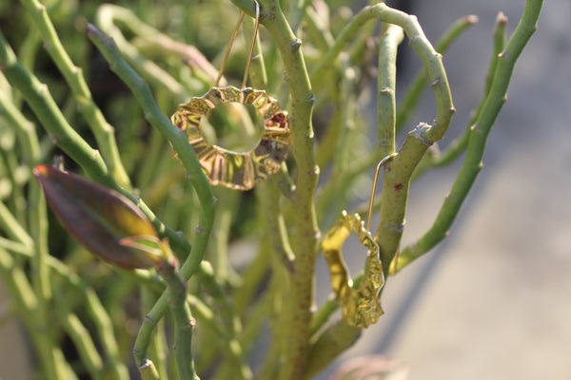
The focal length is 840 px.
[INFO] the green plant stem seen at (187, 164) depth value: 24.4 cm
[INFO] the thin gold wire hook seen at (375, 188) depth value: 25.9 cm
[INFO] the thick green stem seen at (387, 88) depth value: 24.8 cm
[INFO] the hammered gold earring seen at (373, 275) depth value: 26.0 cm
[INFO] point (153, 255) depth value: 20.0 cm
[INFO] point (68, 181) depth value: 19.8 cm
